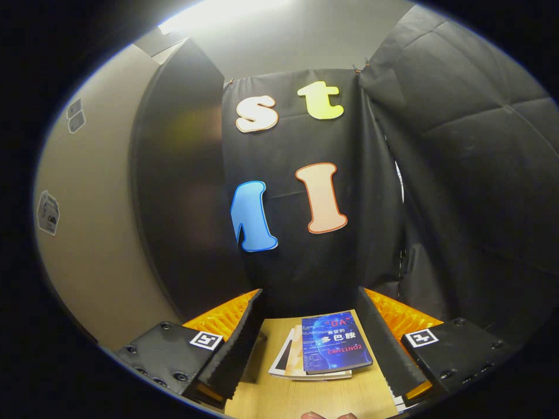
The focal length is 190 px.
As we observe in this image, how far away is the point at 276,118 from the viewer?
747 millimetres

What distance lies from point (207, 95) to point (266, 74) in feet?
1.963

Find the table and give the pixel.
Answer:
(309, 396)

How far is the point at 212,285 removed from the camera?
13.88 inches

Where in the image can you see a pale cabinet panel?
(94,232)

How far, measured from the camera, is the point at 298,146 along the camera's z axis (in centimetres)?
74.3

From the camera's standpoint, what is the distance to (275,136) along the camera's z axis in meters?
0.750

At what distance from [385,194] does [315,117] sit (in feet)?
1.602

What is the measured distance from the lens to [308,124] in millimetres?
741

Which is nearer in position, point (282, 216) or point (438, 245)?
point (438, 245)

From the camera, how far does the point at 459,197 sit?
0.320 metres

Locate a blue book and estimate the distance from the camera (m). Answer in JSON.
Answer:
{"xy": [335, 343], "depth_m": 0.358}

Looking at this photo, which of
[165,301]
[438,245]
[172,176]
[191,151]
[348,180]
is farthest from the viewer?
[348,180]

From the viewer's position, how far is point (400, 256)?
2.065 feet

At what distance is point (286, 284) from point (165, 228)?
0.629 metres

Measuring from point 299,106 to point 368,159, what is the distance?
1.399 feet

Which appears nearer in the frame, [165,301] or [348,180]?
[165,301]

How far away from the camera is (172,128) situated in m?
0.286

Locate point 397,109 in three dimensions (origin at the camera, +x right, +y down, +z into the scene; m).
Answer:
(0.411, -0.429, 0.491)

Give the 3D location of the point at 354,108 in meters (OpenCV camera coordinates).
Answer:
(0.332, -0.550, 0.716)
